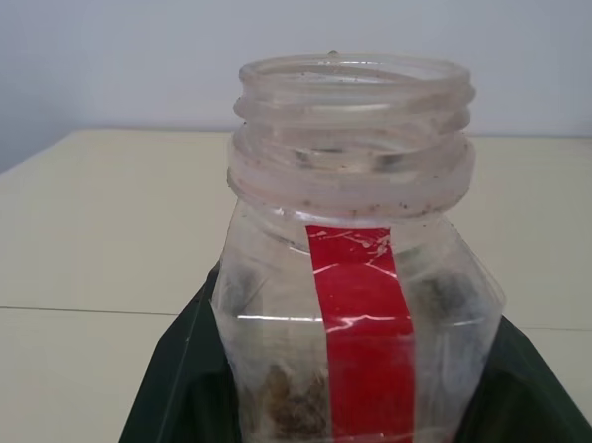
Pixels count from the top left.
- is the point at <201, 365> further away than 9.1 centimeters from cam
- no
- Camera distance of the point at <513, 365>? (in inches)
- The depth is 2.5 inches.
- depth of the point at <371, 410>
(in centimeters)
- Its depth is about 6.1 centimeters.
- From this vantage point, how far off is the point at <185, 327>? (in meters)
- Around 0.067 meters.
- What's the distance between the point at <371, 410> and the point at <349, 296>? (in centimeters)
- Around 1.8 centimeters.
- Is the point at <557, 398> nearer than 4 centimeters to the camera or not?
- no
